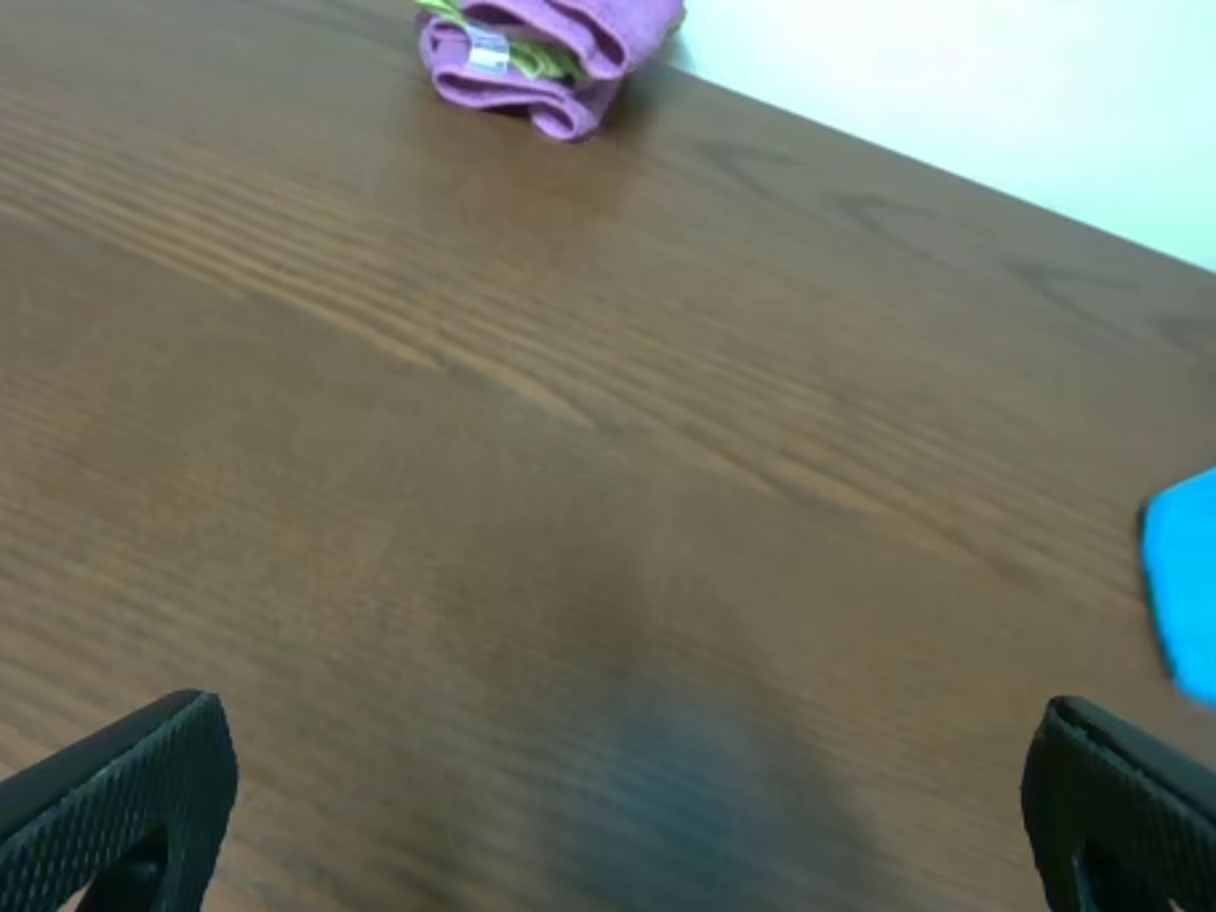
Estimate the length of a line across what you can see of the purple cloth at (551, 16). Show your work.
True size: about 10.8 cm
Edge pixels: (468, 16), (676, 16)
Apparent size = 676 - 468 = 208 px
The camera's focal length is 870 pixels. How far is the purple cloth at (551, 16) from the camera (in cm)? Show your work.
Distance from the camera = focal length * true size / apparent size = 870 * 10.8 / 208 = 45.2 cm
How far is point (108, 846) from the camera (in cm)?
7.4
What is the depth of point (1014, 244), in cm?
53.4
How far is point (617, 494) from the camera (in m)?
0.306
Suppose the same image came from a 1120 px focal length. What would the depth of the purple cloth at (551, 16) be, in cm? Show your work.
Distance from the camera = focal length * true size / apparent size = 1120 * 10.8 / 208 = 58.2 cm
